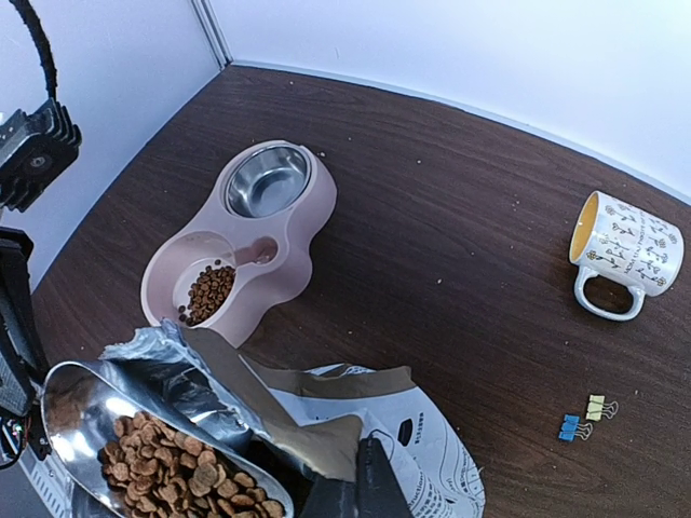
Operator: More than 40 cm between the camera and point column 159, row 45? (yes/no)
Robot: Yes.
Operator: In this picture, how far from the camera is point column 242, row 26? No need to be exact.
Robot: 63 cm.
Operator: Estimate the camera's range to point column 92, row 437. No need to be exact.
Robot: 11 cm.
